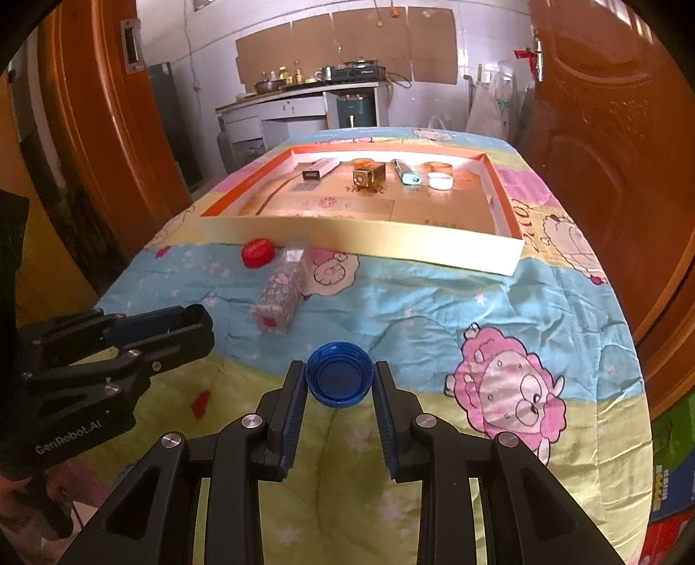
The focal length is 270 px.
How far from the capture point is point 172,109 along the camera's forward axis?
1847 mm

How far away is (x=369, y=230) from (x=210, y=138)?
2.890 metres

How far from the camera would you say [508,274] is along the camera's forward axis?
18.6 centimetres

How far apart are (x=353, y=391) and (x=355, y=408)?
0.026 metres

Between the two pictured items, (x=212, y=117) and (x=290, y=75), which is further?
(x=212, y=117)

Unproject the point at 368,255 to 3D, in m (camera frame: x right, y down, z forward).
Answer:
(0.017, -0.022, 0.219)

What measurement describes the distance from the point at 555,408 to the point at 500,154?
1.578ft

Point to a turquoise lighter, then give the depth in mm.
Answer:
(406,173), 298 mm

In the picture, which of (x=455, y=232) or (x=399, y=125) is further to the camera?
(x=399, y=125)

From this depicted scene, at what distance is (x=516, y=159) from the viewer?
16.13 inches

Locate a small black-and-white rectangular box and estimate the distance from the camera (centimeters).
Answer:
[320, 168], 33.9 centimeters

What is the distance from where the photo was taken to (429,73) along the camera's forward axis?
1.493 m

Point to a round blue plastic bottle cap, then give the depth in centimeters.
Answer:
[339,379], 11.6 centimeters

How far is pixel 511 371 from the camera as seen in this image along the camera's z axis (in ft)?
0.431

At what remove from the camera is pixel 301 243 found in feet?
0.706

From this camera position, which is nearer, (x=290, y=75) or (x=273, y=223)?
(x=273, y=223)

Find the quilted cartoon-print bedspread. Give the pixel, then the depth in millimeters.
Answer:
(501, 305), 166 millimeters

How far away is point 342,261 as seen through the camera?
21.6cm

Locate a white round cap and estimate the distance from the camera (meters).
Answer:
(440,181), 0.281 meters

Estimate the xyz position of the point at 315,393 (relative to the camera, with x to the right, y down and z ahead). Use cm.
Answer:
(-1.4, 4.9, 11.2)

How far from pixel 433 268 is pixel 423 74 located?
6.784ft

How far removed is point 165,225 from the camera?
1.052 feet

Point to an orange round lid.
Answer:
[363, 163]
